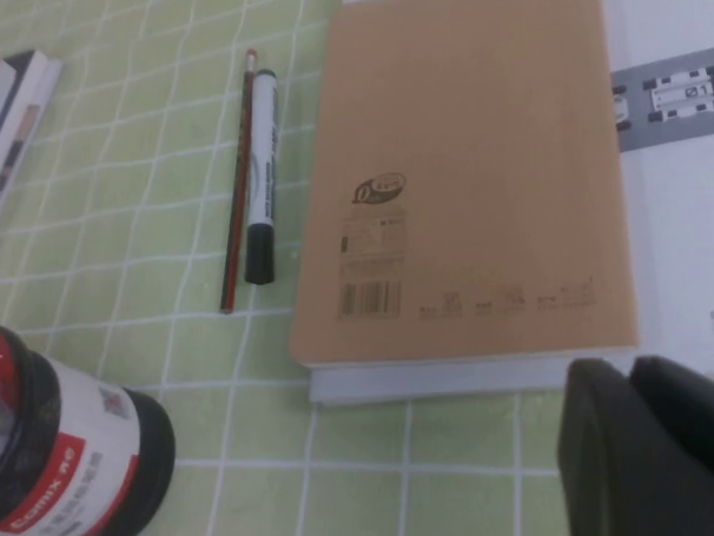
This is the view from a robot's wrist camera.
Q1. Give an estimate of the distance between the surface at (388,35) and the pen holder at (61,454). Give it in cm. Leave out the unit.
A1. 26.1

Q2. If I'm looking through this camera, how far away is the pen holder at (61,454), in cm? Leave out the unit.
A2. 29.6

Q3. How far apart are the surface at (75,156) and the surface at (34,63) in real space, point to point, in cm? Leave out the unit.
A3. 11.4

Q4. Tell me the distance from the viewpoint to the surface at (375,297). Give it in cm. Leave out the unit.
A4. 31.1

